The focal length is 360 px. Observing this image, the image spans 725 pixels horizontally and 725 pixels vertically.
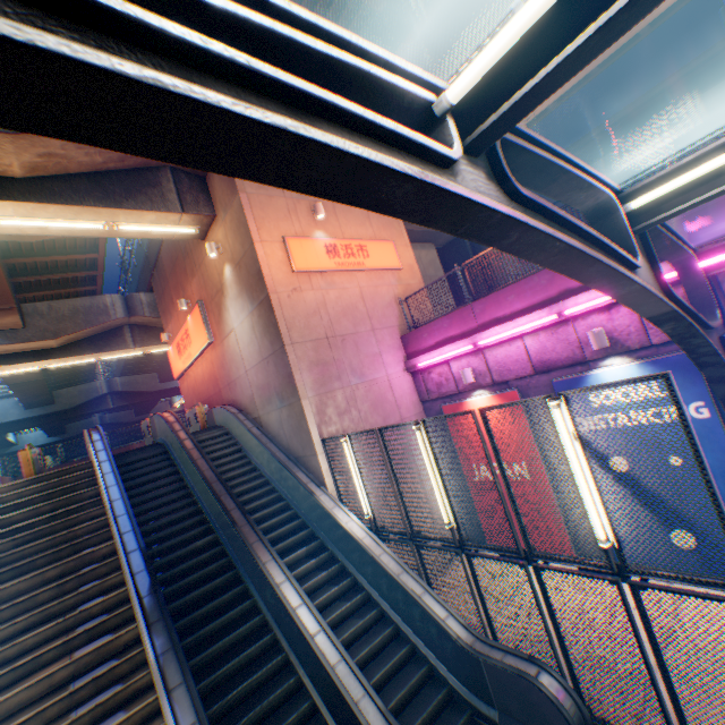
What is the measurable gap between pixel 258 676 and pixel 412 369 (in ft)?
27.5

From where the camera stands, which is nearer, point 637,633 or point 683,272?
point 637,633

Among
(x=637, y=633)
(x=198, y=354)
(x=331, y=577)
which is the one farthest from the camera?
(x=198, y=354)

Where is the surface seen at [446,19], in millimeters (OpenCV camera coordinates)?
(2103, -8537, 9031)

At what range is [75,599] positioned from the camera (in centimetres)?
677

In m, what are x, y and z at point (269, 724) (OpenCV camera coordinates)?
(-1.46, 5.67, 5.68)

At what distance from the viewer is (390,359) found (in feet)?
38.7

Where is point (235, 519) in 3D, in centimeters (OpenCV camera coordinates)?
(-277, 341, 787)

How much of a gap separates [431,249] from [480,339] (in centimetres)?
1146

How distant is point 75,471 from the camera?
9.94m

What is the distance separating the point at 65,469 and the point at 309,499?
6797mm

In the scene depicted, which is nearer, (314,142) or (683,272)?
(314,142)

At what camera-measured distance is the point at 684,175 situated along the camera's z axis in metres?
3.31

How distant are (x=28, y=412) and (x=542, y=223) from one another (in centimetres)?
4485

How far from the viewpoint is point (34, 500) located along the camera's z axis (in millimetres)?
8812

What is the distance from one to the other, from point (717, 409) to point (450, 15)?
34.8 feet

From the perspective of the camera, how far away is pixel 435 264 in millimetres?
19703

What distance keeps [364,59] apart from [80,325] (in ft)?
75.2

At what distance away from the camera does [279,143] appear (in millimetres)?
1295

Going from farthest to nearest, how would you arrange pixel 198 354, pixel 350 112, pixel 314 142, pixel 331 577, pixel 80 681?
pixel 198 354, pixel 331 577, pixel 80 681, pixel 350 112, pixel 314 142

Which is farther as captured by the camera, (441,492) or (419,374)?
(419,374)

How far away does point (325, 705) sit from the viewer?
5.70 meters

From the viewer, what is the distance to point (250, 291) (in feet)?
35.0
